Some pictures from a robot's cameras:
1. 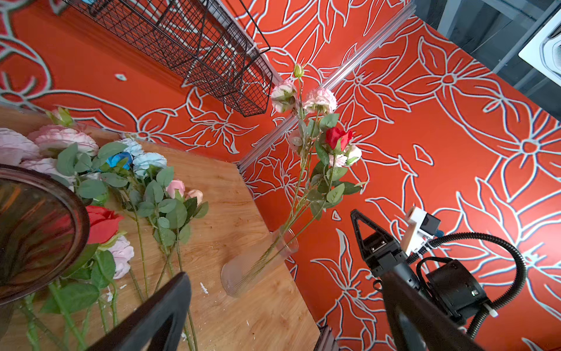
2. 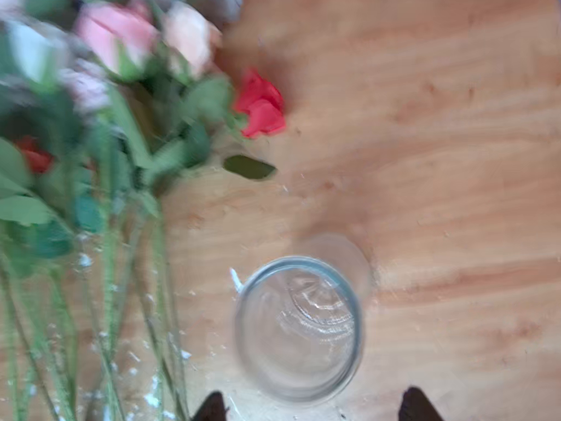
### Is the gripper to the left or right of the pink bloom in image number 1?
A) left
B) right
B

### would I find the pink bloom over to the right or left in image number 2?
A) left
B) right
A

